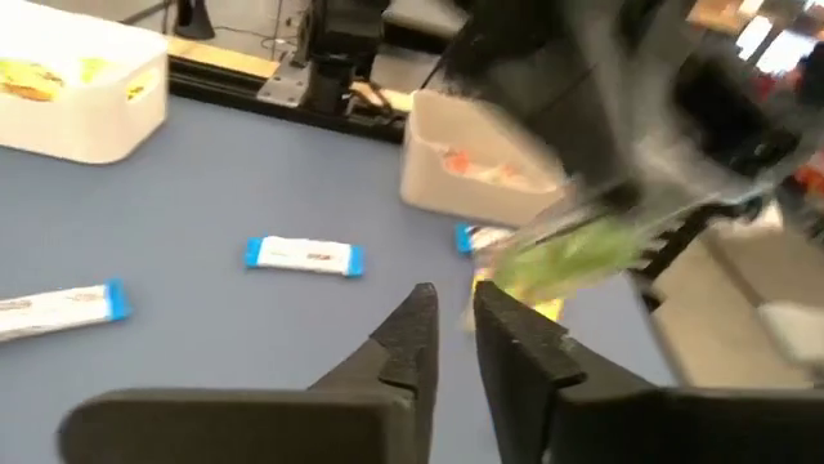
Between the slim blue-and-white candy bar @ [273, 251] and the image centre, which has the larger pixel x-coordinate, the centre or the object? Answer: the centre
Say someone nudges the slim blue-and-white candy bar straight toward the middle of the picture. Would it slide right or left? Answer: right
